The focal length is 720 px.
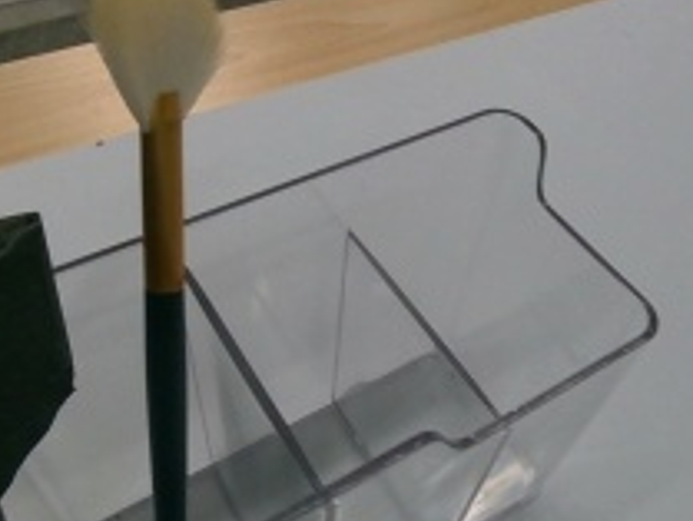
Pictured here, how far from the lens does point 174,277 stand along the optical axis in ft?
0.438

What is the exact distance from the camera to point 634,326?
0.505ft

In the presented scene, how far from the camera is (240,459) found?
189 millimetres

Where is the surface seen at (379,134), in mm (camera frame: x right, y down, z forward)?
(15, -54, 319)

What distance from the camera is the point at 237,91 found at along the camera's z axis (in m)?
0.368

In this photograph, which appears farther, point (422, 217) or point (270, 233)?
point (422, 217)

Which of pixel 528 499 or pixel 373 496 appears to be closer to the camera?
pixel 373 496

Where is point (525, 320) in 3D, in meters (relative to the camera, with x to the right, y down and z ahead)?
(0.048, 0.016, 0.190)

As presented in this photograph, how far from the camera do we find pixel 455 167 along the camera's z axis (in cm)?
17.1

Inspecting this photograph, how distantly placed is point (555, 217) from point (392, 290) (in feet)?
0.140

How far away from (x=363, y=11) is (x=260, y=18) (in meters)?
0.059

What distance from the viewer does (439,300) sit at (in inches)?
8.15

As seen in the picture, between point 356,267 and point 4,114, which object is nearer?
point 356,267

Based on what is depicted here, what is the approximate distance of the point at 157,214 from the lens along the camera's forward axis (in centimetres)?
12.8

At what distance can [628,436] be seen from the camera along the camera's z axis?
228 mm

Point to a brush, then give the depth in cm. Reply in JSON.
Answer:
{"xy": [164, 413], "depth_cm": 14.2}

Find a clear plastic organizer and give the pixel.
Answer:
(552, 326)

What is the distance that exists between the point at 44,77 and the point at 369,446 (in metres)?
0.261

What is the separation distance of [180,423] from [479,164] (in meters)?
0.091
